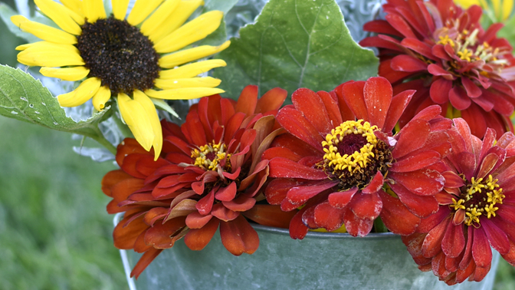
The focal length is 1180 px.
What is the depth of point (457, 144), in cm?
55.2
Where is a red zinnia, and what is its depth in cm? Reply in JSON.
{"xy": [196, 177], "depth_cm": 55.8}
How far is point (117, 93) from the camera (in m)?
0.559
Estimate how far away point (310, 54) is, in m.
0.598
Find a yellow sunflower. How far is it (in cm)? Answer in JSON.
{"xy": [123, 47], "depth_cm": 56.3}
